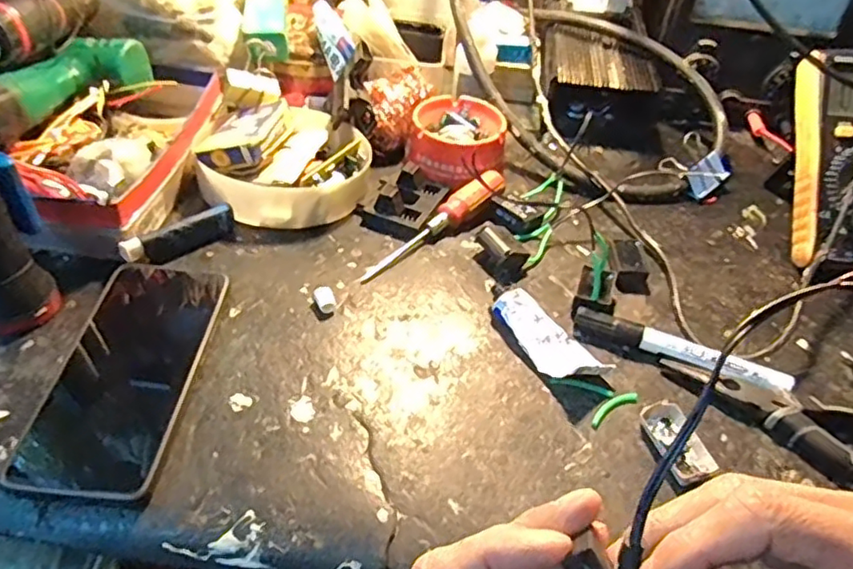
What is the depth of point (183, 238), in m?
0.432
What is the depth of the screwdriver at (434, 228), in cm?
48.0
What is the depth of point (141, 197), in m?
0.452
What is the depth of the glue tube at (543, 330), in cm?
40.8
